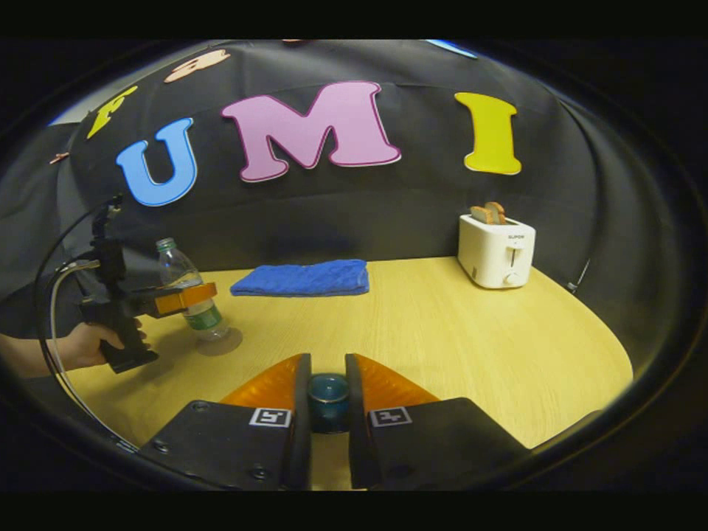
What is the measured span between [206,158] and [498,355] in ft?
2.71

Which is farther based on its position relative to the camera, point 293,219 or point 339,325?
point 293,219

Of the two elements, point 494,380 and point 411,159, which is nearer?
point 494,380

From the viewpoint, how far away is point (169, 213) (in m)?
0.58

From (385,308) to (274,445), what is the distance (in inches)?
17.51

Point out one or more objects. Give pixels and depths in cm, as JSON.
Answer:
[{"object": "small dark teacup lid", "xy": [329, 396], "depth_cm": 9.9}, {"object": "blue towel", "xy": [302, 279], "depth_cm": 61.7}, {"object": "toaster", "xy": [497, 251], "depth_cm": 43.1}]

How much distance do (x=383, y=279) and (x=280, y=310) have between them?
0.903 feet

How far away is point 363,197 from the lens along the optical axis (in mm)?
579

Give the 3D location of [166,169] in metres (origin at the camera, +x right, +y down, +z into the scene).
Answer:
(-0.556, -0.344, 0.491)

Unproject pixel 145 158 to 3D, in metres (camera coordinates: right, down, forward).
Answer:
(-0.653, -0.407, 0.459)

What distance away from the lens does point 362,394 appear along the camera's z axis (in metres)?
0.09

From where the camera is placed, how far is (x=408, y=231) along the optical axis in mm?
642

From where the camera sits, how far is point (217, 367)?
1.067 ft

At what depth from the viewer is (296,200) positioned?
23.03 inches

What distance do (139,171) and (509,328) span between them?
1107 millimetres

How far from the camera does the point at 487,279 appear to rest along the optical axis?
476mm

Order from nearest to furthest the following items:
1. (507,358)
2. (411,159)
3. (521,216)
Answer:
(507,358) → (411,159) → (521,216)

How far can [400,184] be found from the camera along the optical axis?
21.76 inches
